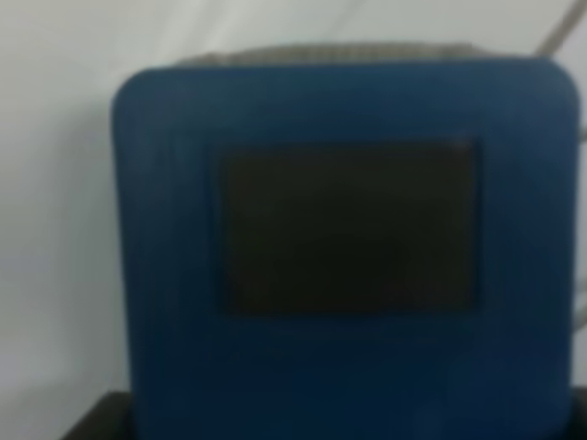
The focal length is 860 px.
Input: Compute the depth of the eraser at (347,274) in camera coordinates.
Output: 9.2 centimeters.
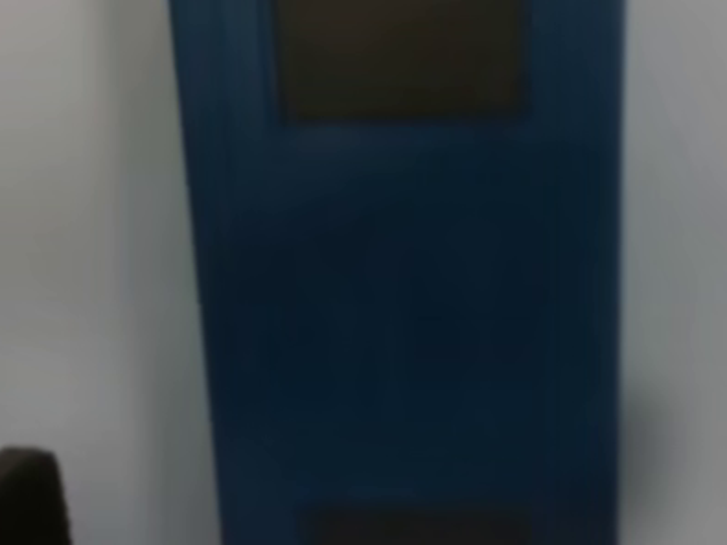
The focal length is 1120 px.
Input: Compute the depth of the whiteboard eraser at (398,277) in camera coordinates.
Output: 12.9 centimeters.
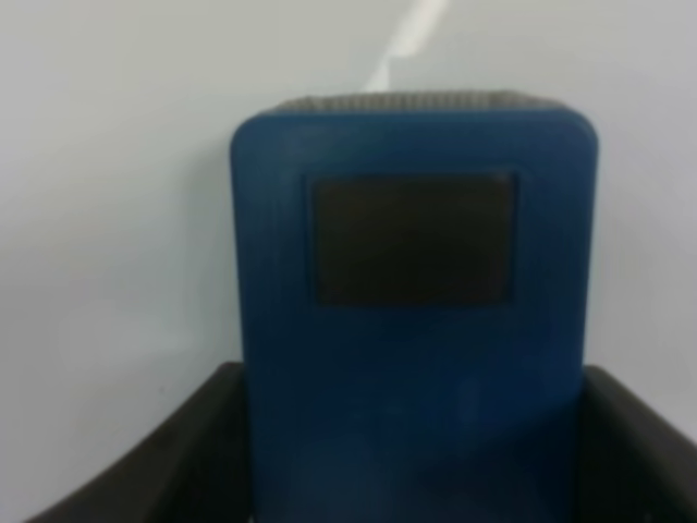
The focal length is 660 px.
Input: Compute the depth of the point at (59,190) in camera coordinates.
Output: 11.4 centimeters.
